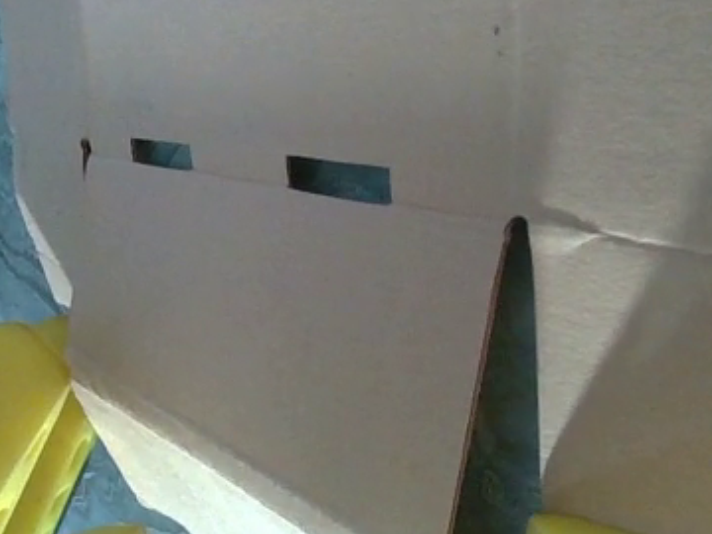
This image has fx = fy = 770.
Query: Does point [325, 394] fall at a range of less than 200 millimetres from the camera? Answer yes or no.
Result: yes
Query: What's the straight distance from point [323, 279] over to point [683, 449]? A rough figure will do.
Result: 53 millimetres
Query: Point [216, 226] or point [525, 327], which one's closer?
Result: point [525, 327]
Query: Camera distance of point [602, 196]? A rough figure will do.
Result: 80 millimetres
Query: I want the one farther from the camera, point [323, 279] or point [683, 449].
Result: point [323, 279]
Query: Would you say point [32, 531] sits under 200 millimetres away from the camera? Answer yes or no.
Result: yes
